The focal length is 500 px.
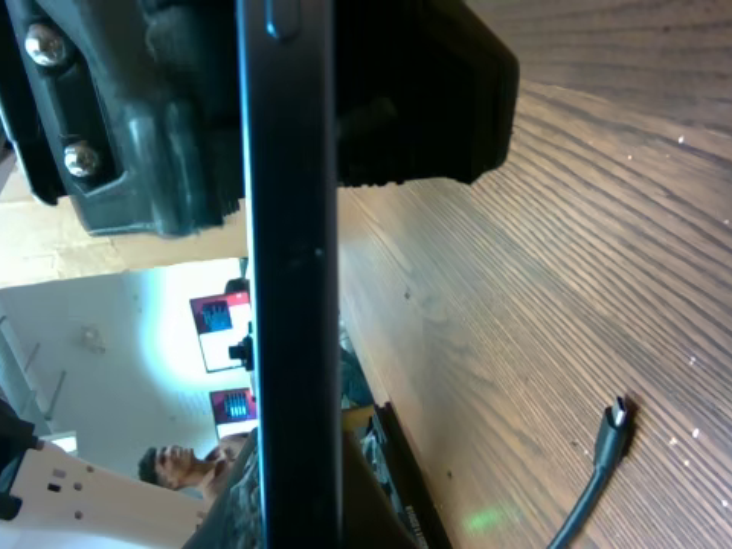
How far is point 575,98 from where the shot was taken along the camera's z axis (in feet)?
0.593

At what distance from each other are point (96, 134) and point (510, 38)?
0.180 m

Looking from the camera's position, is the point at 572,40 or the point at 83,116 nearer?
the point at 83,116

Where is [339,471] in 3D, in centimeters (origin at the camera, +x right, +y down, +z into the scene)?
(-0.3, 2.4, 6.0)

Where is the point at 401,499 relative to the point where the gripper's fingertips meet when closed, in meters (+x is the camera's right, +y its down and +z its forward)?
(0.041, 0.171, 0.362)

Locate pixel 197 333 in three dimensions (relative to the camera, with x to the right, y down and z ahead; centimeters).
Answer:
(-137.9, 48.0, 393.4)

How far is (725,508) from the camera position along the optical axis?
0.496 feet

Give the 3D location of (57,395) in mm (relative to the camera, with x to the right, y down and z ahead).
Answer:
(-2589, 1019, 3910)

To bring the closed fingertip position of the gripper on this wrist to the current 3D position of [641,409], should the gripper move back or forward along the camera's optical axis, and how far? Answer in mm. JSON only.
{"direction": "forward", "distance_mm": 81}

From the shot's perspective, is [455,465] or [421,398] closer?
[455,465]

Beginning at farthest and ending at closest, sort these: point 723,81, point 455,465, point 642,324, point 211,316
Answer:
1. point 211,316
2. point 455,465
3. point 642,324
4. point 723,81

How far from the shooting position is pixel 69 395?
3.919 meters

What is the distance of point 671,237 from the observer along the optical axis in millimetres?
152

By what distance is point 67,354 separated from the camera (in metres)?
3.888

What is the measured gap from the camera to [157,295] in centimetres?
392.6

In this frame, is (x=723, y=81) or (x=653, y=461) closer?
(x=723, y=81)

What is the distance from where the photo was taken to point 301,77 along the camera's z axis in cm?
5.2

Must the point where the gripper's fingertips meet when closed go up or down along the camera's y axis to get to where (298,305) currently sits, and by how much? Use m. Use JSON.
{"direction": "up", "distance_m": 0.031}

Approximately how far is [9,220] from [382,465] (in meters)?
0.788

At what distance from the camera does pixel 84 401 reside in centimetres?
393.2

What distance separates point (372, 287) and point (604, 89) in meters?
0.349

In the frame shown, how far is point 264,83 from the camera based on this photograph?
51 millimetres

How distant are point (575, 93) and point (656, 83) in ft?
0.111

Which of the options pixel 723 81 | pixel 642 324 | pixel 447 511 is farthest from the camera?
pixel 447 511

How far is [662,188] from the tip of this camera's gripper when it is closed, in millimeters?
127

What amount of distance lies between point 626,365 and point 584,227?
50 mm

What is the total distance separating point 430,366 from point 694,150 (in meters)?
0.255
